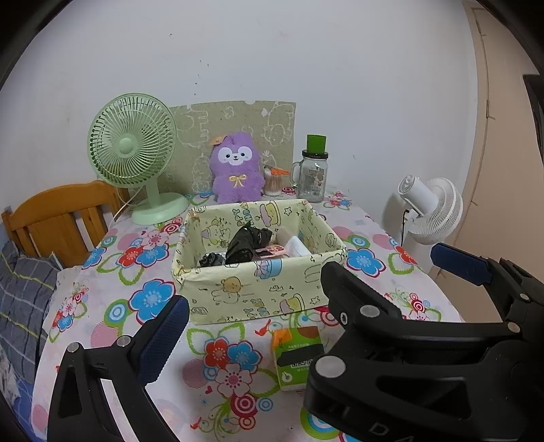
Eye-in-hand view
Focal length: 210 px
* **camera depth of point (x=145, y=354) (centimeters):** 6.2
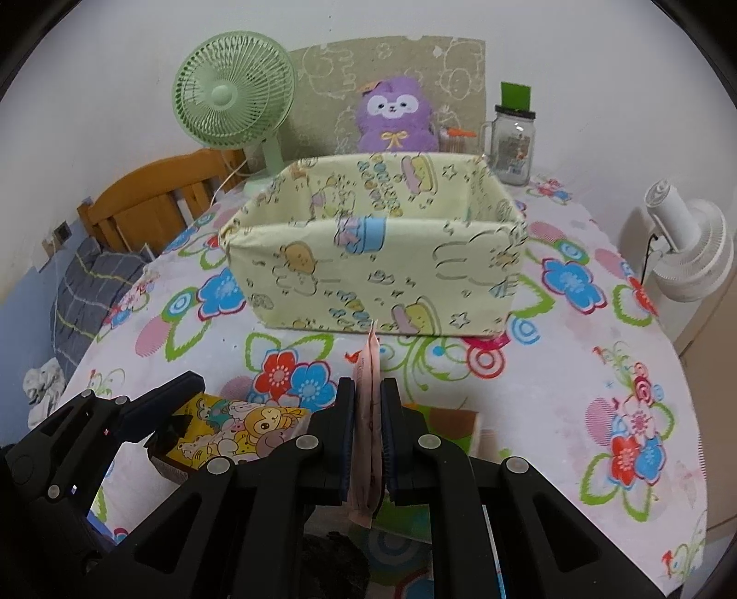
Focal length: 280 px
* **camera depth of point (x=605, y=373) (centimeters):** 16.6
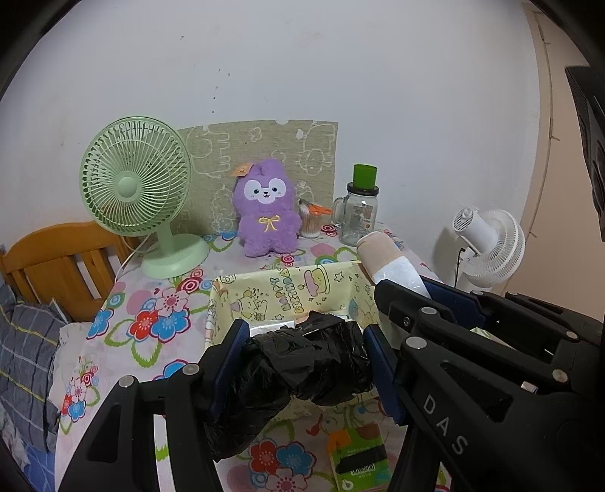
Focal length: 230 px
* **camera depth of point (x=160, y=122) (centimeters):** 25.7
